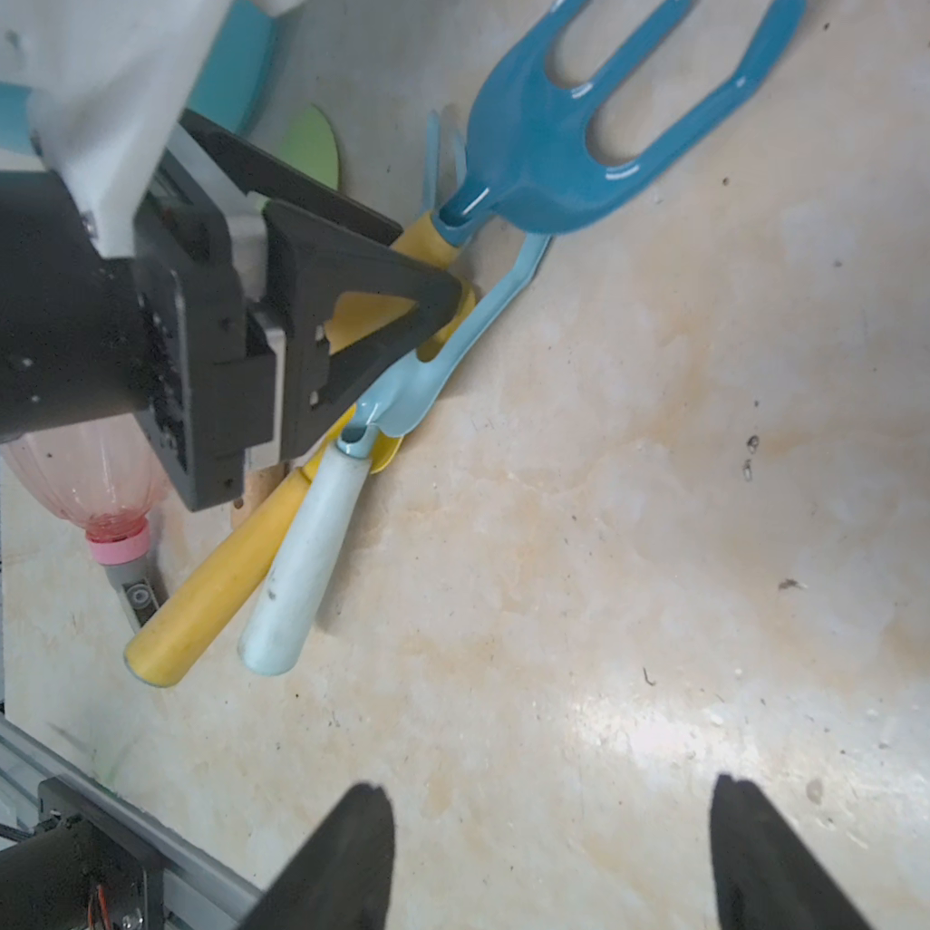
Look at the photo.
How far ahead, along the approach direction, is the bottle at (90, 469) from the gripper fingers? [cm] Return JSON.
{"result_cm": 20.7}
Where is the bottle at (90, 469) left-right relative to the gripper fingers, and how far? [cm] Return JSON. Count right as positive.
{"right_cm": -23.7}
